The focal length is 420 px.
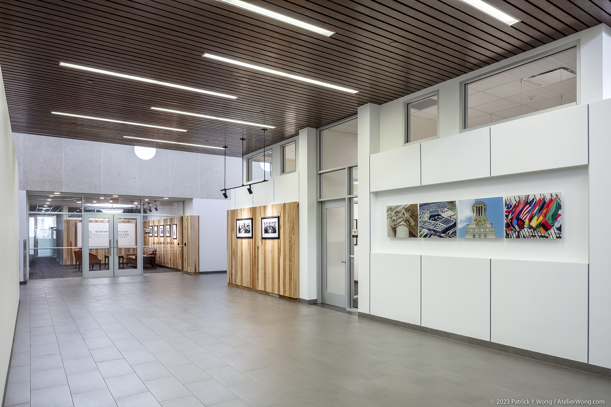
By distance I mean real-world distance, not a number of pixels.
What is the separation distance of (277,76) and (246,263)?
20.6ft

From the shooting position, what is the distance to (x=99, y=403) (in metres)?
3.72

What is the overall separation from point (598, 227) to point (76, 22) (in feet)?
19.6

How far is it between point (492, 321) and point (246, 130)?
250 inches

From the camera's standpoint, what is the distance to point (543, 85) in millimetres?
5223

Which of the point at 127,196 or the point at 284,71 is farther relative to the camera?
the point at 127,196

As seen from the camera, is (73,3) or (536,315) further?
(536,315)

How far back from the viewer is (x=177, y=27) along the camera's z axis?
4660mm

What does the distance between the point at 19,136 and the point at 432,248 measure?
12890 mm

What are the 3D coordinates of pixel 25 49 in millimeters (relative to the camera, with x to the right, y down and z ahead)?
(-3429, -1885, 5145)

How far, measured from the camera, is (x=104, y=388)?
408 cm

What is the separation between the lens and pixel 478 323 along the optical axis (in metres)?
5.53

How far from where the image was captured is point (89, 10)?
4.27 meters

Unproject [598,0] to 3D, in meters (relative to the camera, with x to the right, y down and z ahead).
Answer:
(2.92, -2.03, 4.20)

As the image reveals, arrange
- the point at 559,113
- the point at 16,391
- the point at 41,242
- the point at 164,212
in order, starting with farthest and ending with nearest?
the point at 164,212, the point at 41,242, the point at 559,113, the point at 16,391

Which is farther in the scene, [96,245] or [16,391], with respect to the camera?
[96,245]

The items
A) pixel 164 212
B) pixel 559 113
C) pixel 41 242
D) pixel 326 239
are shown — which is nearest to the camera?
pixel 559 113

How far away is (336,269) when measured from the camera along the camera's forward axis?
8648 millimetres

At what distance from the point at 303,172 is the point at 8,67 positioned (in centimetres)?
552

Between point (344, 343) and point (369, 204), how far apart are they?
262 cm

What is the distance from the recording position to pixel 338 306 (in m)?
8.58

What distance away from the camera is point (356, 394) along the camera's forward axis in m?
3.90

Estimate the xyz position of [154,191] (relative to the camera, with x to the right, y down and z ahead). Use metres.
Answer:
(-5.37, -0.42, 14.94)
